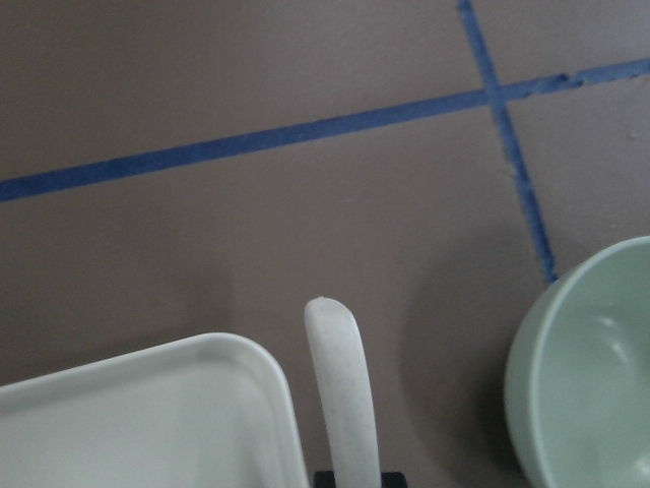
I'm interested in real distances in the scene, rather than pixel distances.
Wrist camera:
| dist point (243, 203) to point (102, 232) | 7.2 cm |
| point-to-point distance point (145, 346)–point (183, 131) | 11.4 cm |
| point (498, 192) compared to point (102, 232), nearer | point (102, 232) |
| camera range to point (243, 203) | 25.4 cm |
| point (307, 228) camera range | 25.9 cm |
